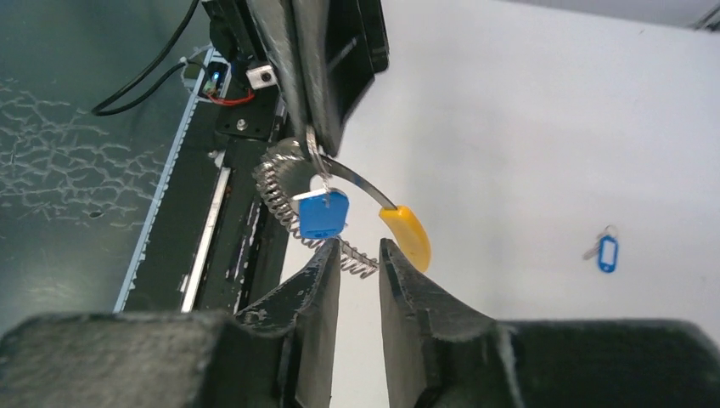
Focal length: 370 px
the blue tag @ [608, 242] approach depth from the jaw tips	6.7 inches.
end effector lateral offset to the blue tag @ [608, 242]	Right 12.4 inches.
